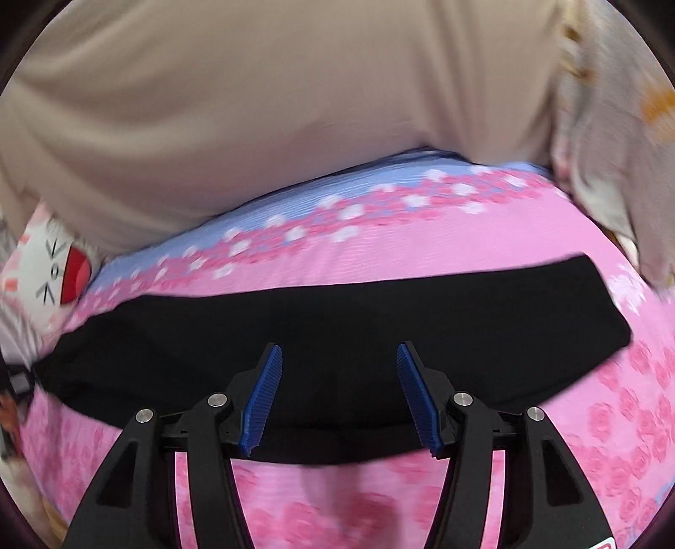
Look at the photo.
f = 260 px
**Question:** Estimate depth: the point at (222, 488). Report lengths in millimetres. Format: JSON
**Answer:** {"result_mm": 43}

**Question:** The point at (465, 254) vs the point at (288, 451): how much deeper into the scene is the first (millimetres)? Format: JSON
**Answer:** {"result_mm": 109}

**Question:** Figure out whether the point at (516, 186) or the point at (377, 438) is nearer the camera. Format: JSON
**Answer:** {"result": "point at (377, 438)"}

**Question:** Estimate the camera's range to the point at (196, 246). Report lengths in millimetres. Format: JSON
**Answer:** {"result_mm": 492}

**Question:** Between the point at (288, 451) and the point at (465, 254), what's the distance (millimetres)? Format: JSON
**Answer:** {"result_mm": 277}

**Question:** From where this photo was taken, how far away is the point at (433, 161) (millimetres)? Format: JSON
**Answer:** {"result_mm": 451}

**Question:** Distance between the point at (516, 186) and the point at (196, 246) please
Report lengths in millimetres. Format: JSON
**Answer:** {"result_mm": 632}

